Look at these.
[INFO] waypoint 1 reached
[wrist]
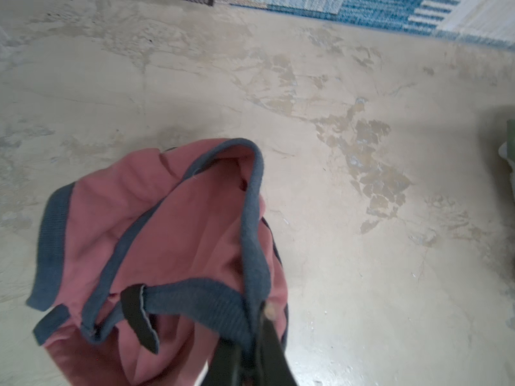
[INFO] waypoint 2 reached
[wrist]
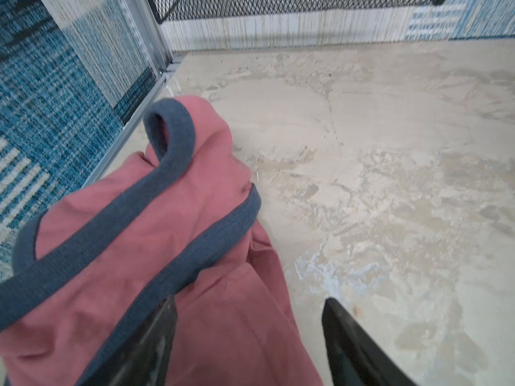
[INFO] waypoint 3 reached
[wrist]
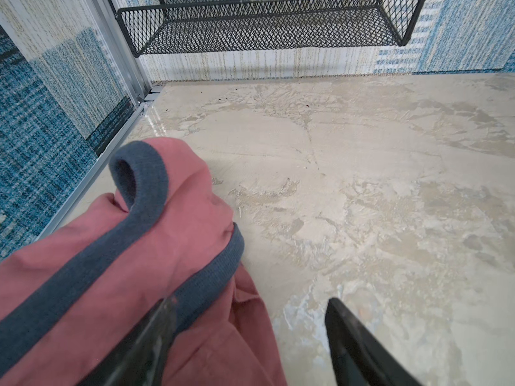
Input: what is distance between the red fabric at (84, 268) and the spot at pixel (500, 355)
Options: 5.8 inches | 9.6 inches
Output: 9.6 inches
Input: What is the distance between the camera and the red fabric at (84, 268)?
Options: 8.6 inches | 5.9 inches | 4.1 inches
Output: 4.1 inches
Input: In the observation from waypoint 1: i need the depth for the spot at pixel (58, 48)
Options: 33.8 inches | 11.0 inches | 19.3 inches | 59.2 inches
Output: 11.0 inches
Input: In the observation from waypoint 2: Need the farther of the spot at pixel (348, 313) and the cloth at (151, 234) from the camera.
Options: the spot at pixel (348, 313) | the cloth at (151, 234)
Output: the cloth at (151, 234)
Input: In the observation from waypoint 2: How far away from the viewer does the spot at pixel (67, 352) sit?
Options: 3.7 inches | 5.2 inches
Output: 3.7 inches
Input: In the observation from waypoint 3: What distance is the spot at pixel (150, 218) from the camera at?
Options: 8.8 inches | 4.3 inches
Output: 4.3 inches
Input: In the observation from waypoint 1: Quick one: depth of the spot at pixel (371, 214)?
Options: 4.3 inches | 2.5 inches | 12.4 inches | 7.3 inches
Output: 12.4 inches
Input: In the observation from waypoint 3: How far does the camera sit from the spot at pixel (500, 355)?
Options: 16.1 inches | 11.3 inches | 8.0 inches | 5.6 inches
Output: 5.6 inches
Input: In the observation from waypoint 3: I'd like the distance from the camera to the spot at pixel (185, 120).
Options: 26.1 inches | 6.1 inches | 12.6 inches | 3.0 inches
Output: 12.6 inches
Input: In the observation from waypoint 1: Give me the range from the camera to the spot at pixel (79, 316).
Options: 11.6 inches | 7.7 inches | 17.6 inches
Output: 7.7 inches
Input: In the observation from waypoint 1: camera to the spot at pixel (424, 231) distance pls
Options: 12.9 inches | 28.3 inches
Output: 12.9 inches
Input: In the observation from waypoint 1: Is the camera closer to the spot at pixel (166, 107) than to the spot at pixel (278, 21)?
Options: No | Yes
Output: Yes
